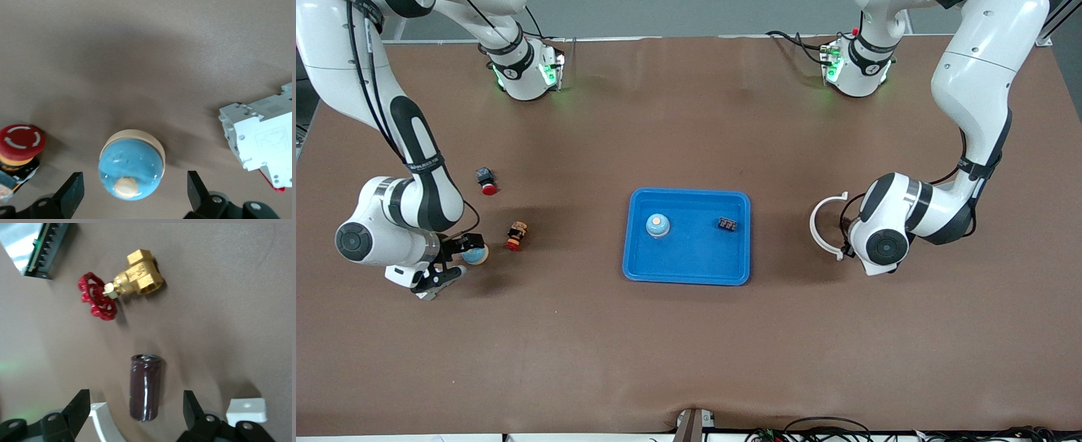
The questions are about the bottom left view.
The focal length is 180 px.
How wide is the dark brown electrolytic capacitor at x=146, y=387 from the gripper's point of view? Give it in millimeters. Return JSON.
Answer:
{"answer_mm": 30}
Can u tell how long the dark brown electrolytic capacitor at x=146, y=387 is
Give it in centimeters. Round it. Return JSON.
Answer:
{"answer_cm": 7}
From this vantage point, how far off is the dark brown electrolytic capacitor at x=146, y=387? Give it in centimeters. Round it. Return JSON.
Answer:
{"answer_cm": 17}
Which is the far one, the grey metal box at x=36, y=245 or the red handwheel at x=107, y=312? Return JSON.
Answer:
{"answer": "grey metal box"}
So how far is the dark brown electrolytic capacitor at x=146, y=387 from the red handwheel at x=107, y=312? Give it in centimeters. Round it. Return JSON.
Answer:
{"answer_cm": 8}
